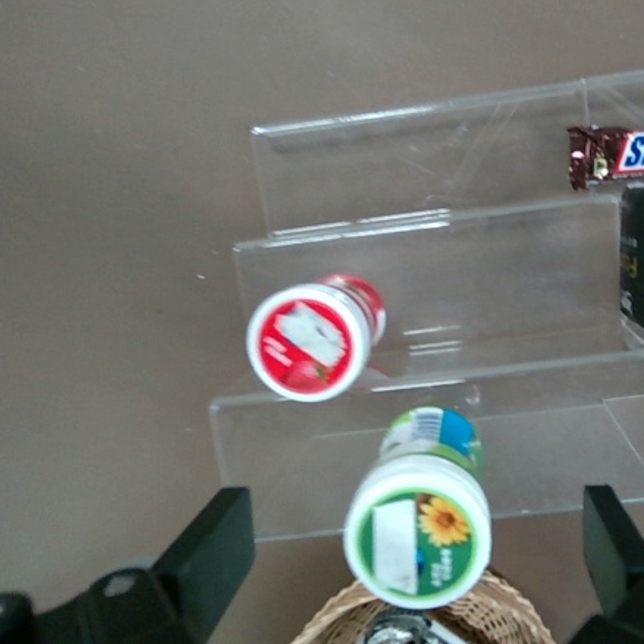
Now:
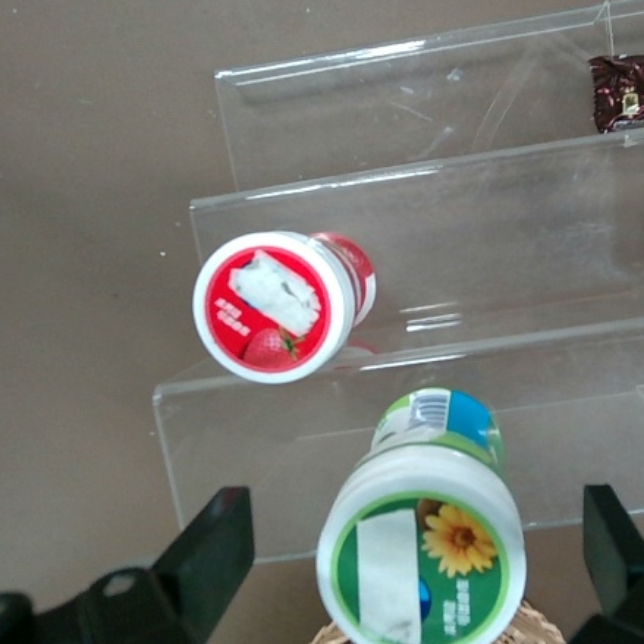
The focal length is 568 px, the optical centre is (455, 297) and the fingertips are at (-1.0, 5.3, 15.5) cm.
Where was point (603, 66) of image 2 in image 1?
[579, 135]
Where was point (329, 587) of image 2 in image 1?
[353, 553]
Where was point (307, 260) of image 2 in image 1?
[335, 310]
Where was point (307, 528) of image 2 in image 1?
[331, 511]
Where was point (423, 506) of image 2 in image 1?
[419, 497]
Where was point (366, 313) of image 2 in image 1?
[377, 340]
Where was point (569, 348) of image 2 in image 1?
[536, 378]
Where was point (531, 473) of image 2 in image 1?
[504, 473]
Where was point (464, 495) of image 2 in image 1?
[448, 491]
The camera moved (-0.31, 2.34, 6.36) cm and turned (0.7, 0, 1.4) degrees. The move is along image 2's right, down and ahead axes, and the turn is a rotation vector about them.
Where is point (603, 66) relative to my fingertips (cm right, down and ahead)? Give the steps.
In image 1: (579, 135)
Lens distortion: small
Without the rotation = (579, 135) rotated by (-0.7, 0, -1.4) degrees = (575, 140)
Disparity in y = 140 − 66 = 74 px
Pixels from centre = 140 − 297 = -157 px
Depth = (focal length × move down − pixels from centre × move ahead) / disparity = (568 × 2.34 − (-157) × 6.36) / 74 = (1329.12 − (-998.52)) / 74 = 2327.64 / 74 = 31.5 cm
Right of the camera = (x − centre x) × depth / focal length = (603 − 455) × 31.5 / 568 = 8.2 cm
Down from the camera = (y − centre y) × depth / focal length = (66 − 297) × 31.5 / 568 = -12.8 cm
Offset = (right, down, depth) − fingertips = (8.2, -12.8, 31.5) − (-1.0, 5.3, 15.5) = (9.2, -18.1, 16.0) cm
Would the fingertips close on that exact spot? no
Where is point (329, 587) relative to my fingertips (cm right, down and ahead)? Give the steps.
In image 1: (353, 553)
Lens distortion: small
Without the rotation = (353, 553) rotated by (-0.7, 0, -1.4) degrees = (359, 564)
Disparity in x = 359 − 329 = 30 px
Pixels from centre = 359 − 455 = -96 px
Depth = (focal length × move right − pixels from centre × move ahead) / disparity = (568 × (-0.31) − (-96) × 6.36) / 30 = (-176.08 − (-610.56)) / 30 = 434.48 / 30 = 14.5 cm
Right of the camera = (x − centre x) × depth / focal length = (329 − 455) × 14.5 / 568 = -3.2 cm
Down from the camera = (y − centre y) × depth / focal length = (587 − 297) × 14.5 / 568 = 7.4 cm
Offset = (right, down, depth) − fingertips = (-3.2, 7.4, 14.5) − (-1.0, 5.3, 15.5) = (-2.2, 2.1, -1.0) cm
Would the fingertips close on that exact spot? no
